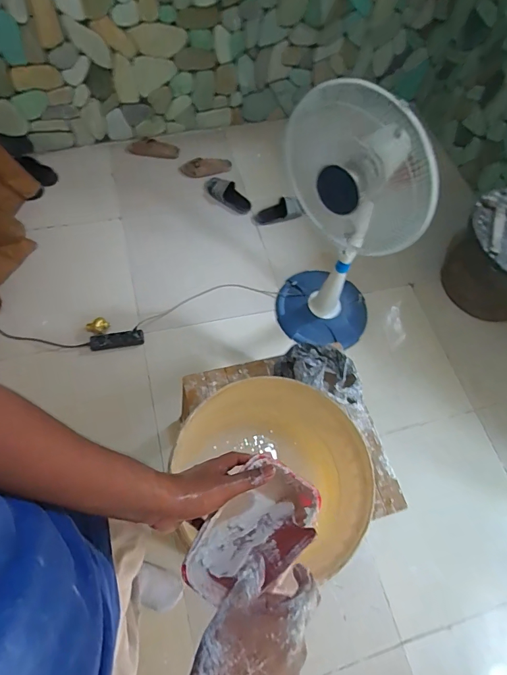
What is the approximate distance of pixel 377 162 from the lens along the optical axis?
3.261ft

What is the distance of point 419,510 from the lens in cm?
136.4

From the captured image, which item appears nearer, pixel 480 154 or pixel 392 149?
pixel 392 149

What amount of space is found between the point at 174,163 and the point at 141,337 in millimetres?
1068

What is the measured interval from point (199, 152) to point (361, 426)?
5.663 feet

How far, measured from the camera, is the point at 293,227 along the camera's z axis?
188.5 centimetres

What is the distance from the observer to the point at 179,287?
6.059 ft

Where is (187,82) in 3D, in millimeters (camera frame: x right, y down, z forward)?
(-334, -1287, 1978)

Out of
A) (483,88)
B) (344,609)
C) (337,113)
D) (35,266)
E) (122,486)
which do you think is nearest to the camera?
(122,486)

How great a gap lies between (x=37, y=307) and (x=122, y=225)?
53.1 centimetres

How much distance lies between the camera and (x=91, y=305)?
177.9 centimetres

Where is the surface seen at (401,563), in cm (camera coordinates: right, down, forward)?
(48.8, 74.3, 128.8)

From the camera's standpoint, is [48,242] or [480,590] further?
[48,242]

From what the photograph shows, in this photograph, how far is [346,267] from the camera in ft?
4.638

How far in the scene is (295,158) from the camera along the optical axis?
1.091 metres

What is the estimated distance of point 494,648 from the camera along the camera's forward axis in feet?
3.851

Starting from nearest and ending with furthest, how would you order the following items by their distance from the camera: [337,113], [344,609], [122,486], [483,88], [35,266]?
[122,486] → [337,113] → [344,609] → [35,266] → [483,88]

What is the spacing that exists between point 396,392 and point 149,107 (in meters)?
1.824

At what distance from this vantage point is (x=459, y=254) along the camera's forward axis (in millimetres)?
1665

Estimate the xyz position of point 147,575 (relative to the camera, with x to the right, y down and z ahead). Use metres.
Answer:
(-0.323, 0.724, 1.190)

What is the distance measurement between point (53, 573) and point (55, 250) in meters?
1.726

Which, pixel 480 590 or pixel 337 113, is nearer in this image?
pixel 337 113

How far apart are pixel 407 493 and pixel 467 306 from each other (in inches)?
34.21
